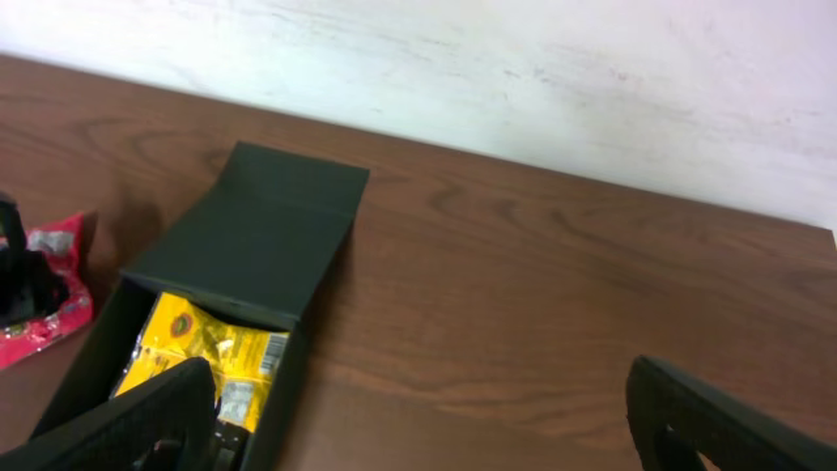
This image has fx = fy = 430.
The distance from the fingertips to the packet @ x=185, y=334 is 0.434 m.
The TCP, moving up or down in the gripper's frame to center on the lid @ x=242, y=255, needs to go 0.154 m down.
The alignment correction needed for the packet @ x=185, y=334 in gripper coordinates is 0.245 m left and 0.212 m down.
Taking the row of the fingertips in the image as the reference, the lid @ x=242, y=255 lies above it.
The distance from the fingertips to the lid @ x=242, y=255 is 0.439 m.
